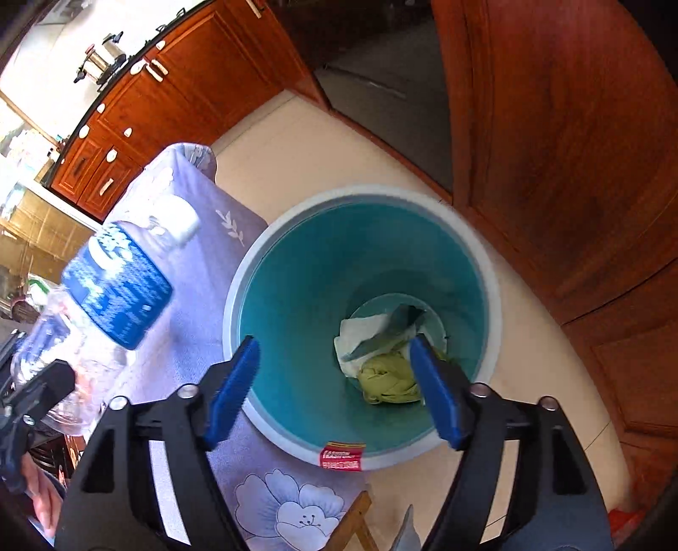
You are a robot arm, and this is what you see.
Relative to the camera, the spot at pixel [284, 210] sits at a depth of 856 millimeters.
The actual distance between the spot at pixel [354, 334] and the spot at pixel [368, 127] is close to 622 millimeters.
Between the spot at pixel [268, 157] and the spot at pixel [515, 384], the distance is 1161 millimeters.
The z-distance from the camera to the spot at pixel [368, 127] is 709 millimeters.
Of the spot at pixel [442, 476] and the spot at pixel [263, 324], the more distant from the viewpoint is the spot at pixel [442, 476].
The distance from the camera to the spot at pixel [354, 334] comes out to 421 millimeters.
The photo places the spot at pixel [268, 157] at a depth of 1010 millimeters.
